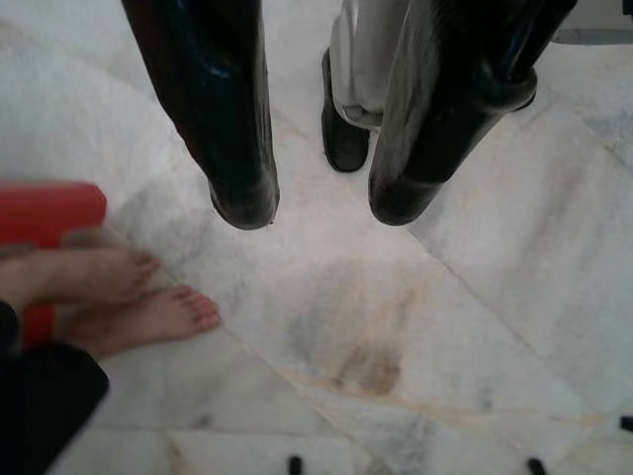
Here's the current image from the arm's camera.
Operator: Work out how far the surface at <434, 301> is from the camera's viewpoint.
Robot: 642 millimeters.
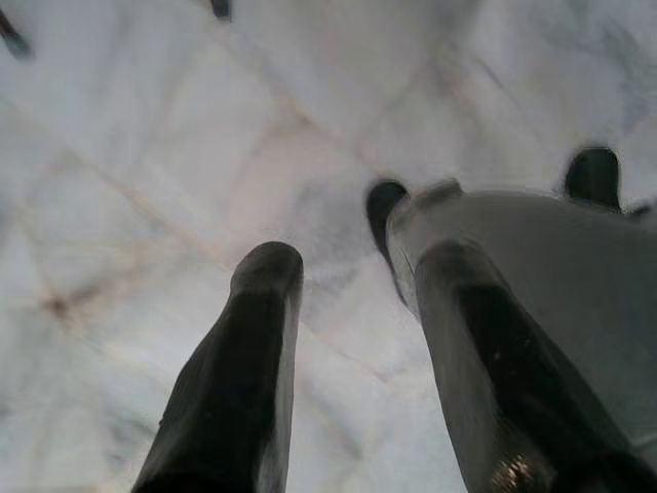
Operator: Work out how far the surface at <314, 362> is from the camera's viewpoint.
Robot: 623 millimeters.
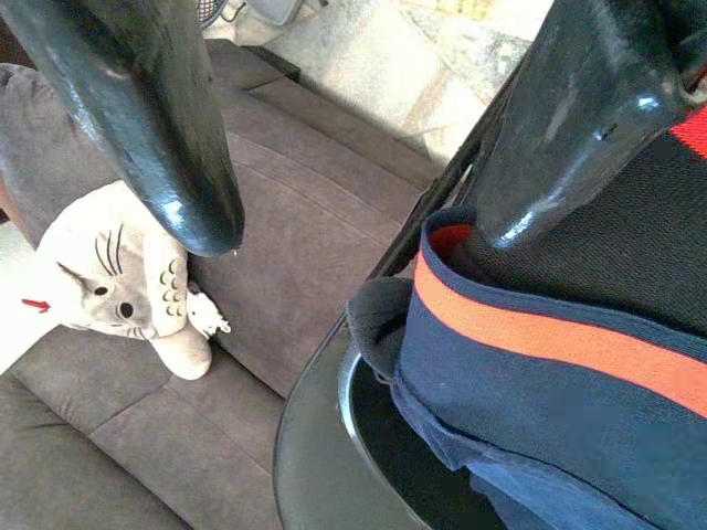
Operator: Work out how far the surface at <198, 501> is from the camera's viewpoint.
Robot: 840 millimeters.
